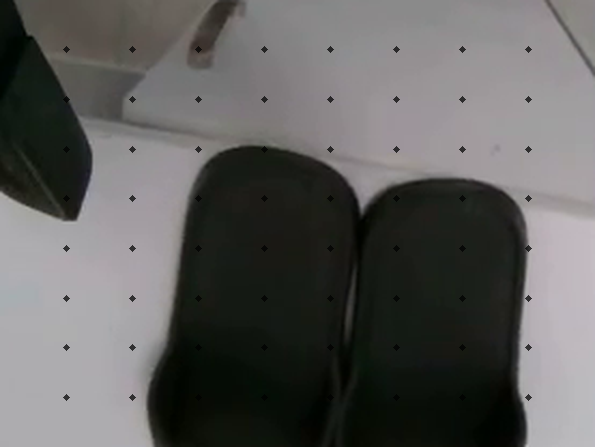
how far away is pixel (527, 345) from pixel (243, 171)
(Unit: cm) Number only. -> 16.6
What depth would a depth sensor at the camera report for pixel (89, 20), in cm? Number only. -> 75.3
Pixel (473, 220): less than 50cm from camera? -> yes
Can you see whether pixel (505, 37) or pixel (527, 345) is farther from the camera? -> pixel (505, 37)
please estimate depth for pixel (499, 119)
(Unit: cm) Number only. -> 37.8
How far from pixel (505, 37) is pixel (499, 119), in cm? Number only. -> 16.5
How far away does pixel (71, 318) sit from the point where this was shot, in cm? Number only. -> 38.9
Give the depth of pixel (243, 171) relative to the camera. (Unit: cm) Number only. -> 30.8
